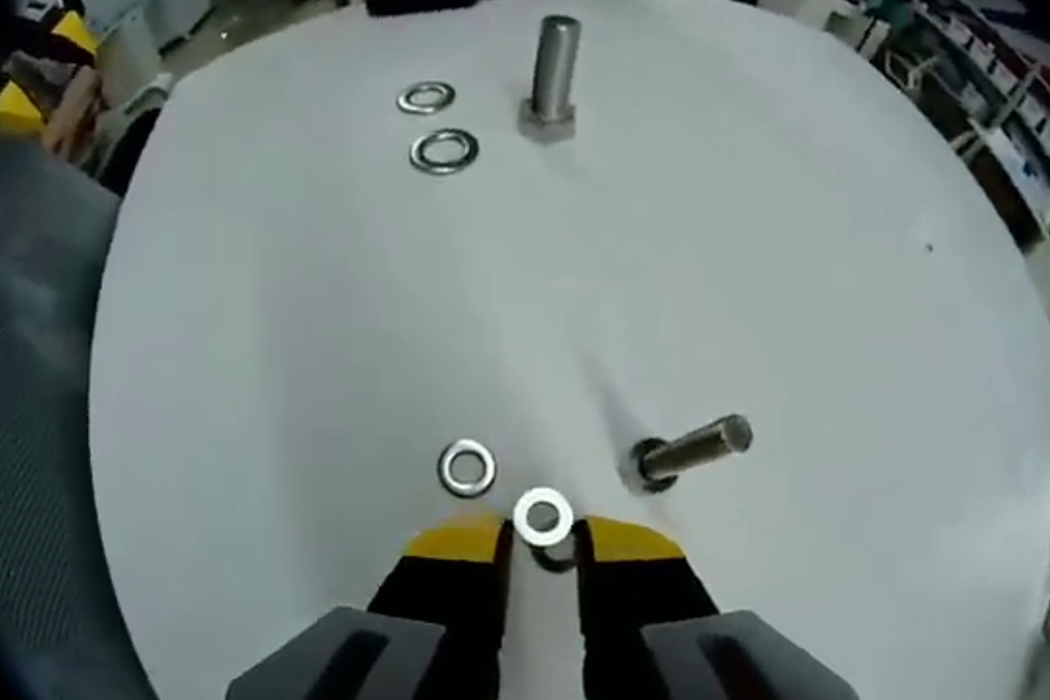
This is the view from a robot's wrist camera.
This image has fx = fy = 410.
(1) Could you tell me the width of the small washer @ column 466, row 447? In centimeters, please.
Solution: 1.9
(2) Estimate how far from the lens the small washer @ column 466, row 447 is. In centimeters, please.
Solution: 13.1
